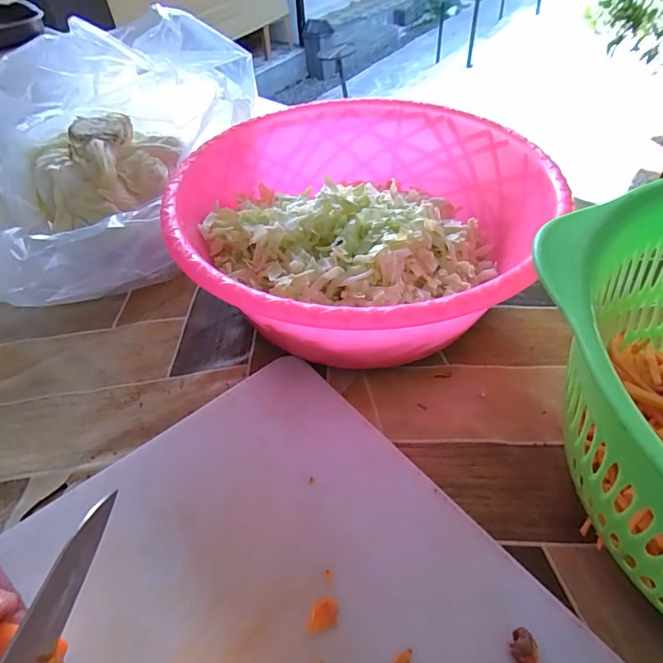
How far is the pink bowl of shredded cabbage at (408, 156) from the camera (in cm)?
30.9
